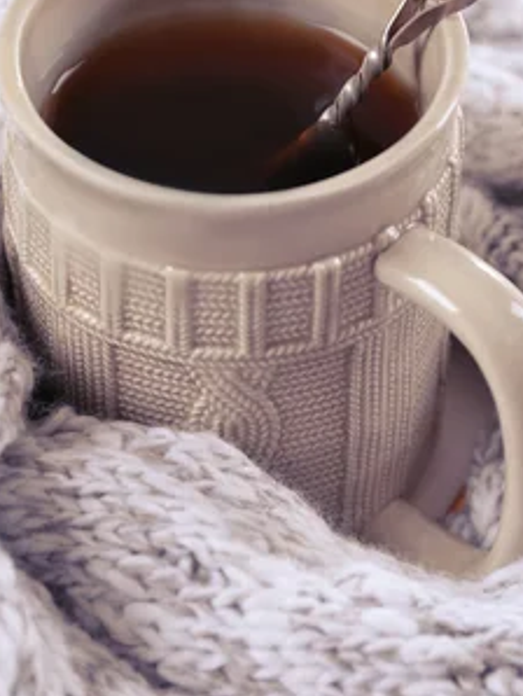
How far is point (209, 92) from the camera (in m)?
0.483
